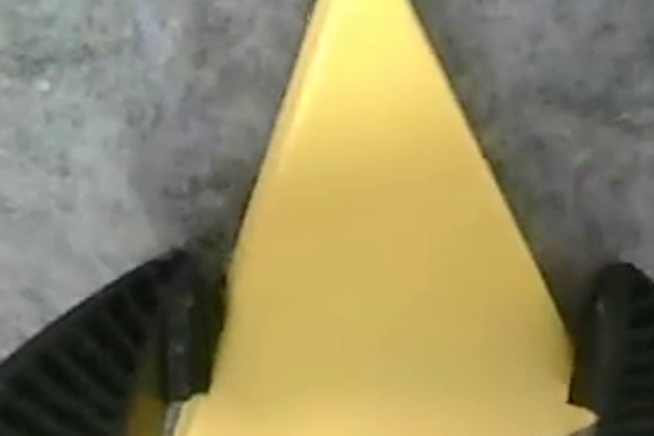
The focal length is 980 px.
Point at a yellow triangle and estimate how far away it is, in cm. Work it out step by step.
Position in the image: (393, 361)
Edge pixels: (229, 271), (567, 382)
Size in pixels = √((567 − 229)² + (382 − 271)²) = 356 px
Physical size ≈ 4.3 cm
Depth = focal length × physical size / size in pixels = 980 × 4.3 / 356 = 11.8 cm
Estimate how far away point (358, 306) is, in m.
0.112
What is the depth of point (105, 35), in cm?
10.8
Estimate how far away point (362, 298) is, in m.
0.111
